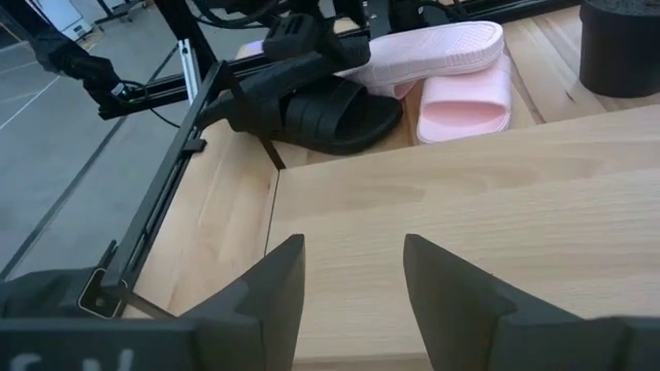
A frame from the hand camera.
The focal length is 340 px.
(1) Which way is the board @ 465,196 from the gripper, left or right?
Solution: Looks like right.
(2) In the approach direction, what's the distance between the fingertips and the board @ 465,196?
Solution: Still 16.9 centimetres.
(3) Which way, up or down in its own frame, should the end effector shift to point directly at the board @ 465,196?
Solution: Shift down.
